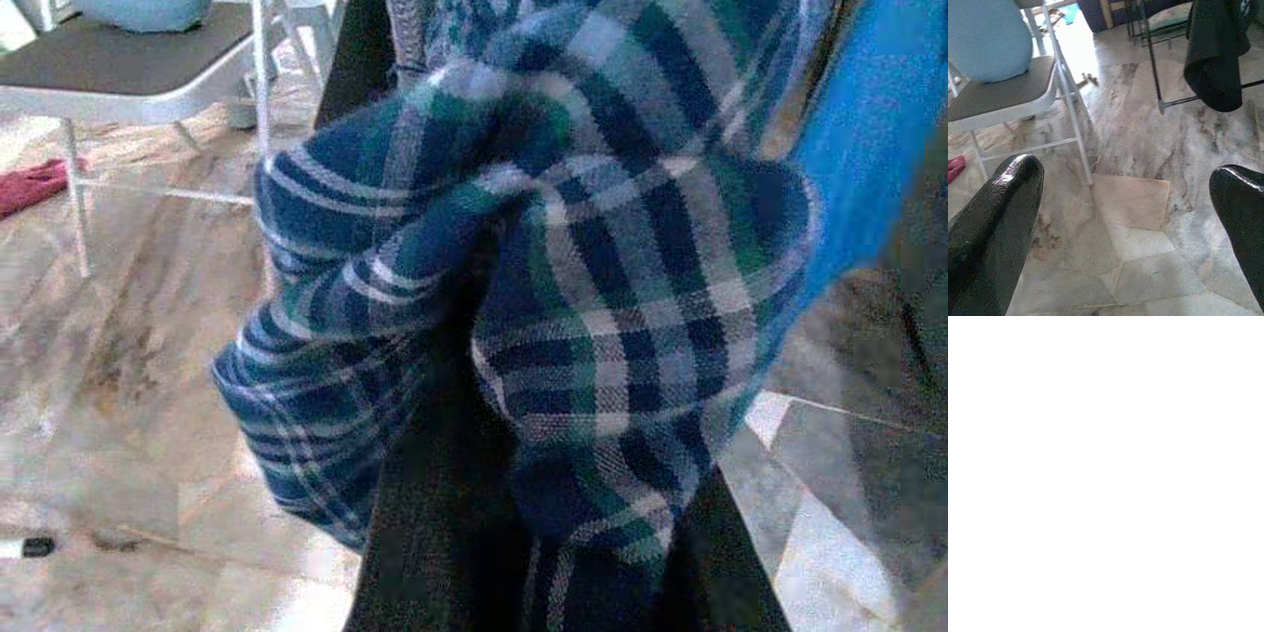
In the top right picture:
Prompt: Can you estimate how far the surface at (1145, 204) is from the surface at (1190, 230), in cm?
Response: 17.0 centimeters

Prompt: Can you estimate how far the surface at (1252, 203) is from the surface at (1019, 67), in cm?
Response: 94.3 centimeters

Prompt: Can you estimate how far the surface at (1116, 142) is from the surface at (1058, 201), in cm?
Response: 34.7 centimeters

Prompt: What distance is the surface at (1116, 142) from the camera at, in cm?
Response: 113.9 centimeters

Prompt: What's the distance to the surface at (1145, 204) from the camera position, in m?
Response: 0.910 meters

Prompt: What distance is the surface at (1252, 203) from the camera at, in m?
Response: 0.076 meters

